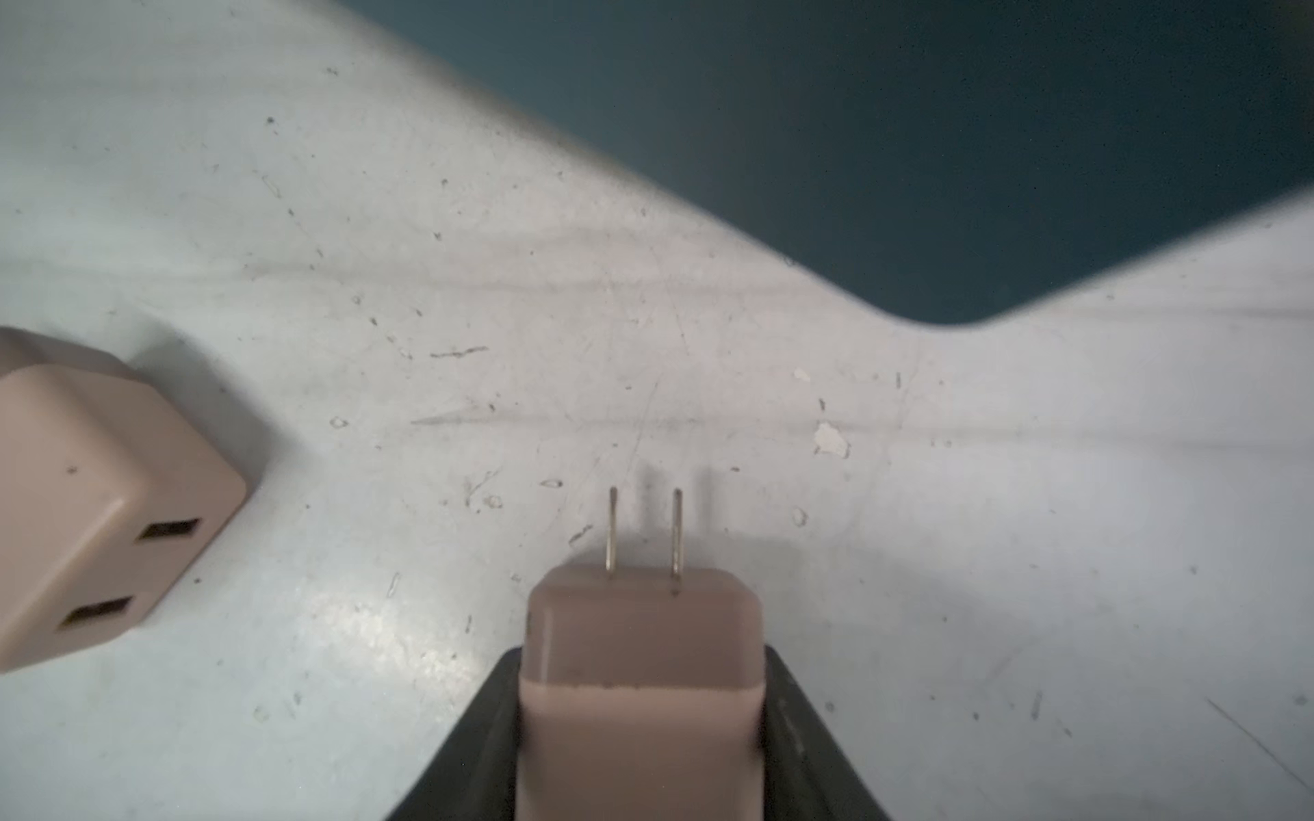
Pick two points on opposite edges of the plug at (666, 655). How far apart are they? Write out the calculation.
Real size ~ 4.0 cm
Edge pixels: (523, 653), (765, 657)
Apparent size = sqrt((765 - 523)**2 + (657 - 653)**2) = 242 px
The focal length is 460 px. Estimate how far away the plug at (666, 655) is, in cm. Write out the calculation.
Distance from the camera = focal length * real size / apparent size = 460 * 4.0 / 242 = 7.6 cm
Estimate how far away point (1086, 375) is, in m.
0.112
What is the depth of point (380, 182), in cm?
11.4
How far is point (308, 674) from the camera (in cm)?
9.6
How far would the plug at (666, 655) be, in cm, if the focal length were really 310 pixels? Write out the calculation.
Distance from the camera = focal length * real size / apparent size = 310 * 4.0 / 242 = 5.1 cm
